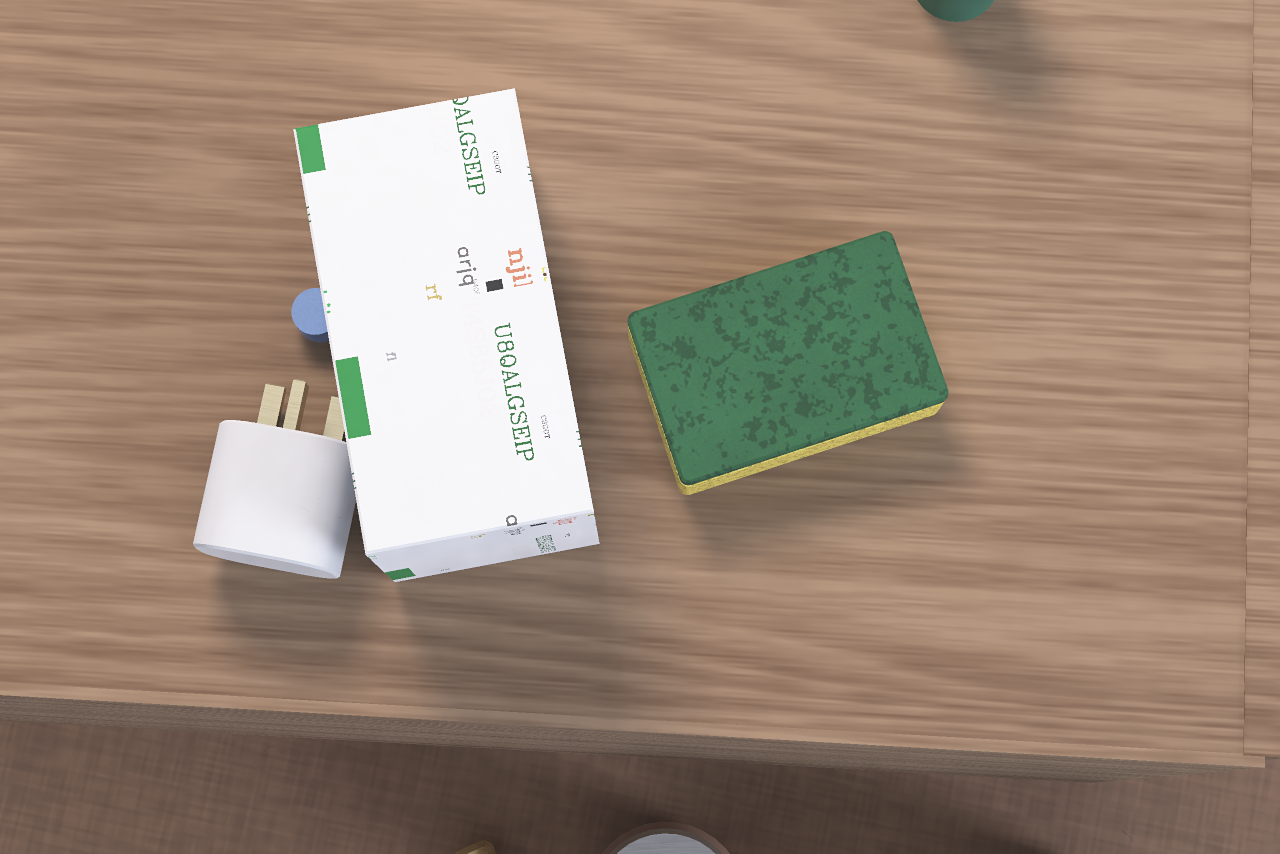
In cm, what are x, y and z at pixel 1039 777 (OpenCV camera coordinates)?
(17.3, 15.2, 101.0)

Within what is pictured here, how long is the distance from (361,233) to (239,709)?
0.557ft

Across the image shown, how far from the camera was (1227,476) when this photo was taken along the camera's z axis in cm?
76.7

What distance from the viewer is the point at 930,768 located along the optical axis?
971mm

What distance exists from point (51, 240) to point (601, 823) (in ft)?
1.31

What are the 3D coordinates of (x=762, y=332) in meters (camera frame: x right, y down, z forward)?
(0.039, -0.030, 0.746)

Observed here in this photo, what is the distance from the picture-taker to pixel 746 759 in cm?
99.4

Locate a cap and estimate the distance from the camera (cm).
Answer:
[310, 315], 76.4 cm

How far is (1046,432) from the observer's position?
2.525ft

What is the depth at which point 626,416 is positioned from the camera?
771mm

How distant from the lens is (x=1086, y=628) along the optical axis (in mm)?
759

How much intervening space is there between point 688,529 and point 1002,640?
0.355 ft

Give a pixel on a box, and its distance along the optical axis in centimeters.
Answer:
(445, 337), 69.3 centimeters

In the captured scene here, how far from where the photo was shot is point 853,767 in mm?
1022

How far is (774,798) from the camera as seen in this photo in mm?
1049

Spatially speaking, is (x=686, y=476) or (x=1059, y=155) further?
(x=1059, y=155)

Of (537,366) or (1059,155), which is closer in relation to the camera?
(537,366)

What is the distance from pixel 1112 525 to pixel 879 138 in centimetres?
15.1

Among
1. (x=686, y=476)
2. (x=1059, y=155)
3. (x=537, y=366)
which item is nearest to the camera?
(x=537, y=366)
